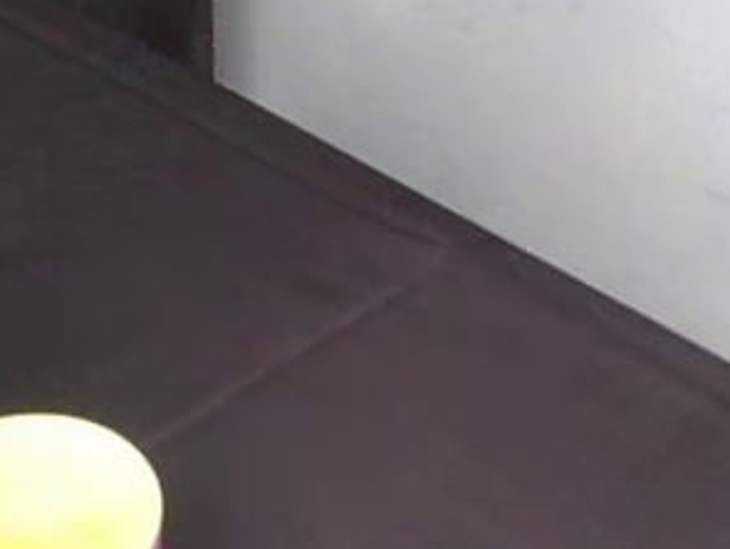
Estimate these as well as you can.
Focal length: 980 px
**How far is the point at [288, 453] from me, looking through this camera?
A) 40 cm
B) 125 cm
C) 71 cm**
A) 40 cm

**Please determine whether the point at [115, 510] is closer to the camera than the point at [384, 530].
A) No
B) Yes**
B) Yes

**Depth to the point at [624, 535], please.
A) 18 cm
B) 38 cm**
B) 38 cm

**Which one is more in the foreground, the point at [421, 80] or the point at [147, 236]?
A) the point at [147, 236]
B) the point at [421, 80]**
A) the point at [147, 236]

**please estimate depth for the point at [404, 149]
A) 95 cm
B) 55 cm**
A) 95 cm

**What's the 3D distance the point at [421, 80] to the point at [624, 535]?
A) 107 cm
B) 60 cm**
B) 60 cm

